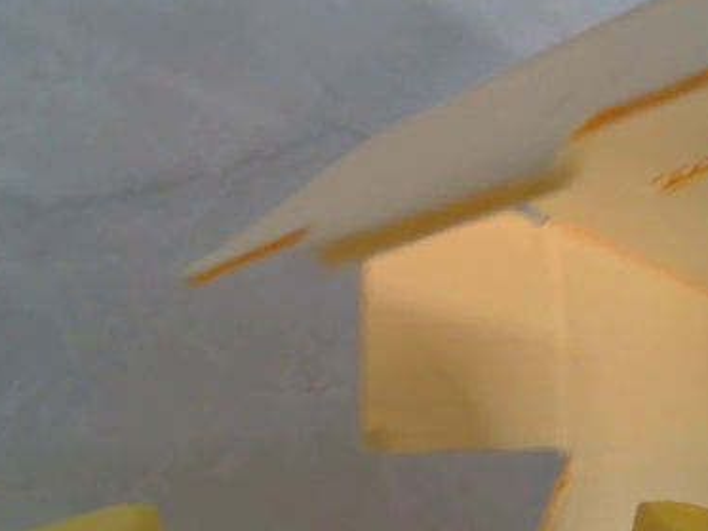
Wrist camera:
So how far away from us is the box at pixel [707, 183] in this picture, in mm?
Roughly 115 mm.
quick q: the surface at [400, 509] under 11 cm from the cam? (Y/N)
N.
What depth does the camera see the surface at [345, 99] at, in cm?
Roughly 29 cm.
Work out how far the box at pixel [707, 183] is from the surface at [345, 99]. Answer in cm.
Roughly 19 cm.
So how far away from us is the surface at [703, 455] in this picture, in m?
Roughly 0.16 m.
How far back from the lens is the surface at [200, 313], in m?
Roughly 0.22 m.
